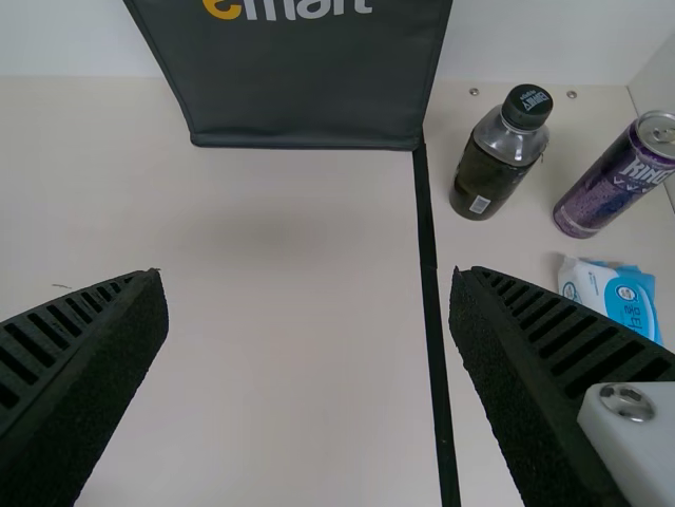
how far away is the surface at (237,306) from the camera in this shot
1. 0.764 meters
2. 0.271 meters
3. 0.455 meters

3

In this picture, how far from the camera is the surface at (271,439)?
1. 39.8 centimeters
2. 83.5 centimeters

1

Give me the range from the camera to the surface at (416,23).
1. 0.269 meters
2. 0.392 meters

2

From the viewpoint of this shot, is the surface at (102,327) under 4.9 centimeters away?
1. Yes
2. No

2

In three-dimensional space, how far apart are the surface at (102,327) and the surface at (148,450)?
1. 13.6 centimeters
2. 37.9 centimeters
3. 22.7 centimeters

2

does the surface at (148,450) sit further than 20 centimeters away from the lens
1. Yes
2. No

1

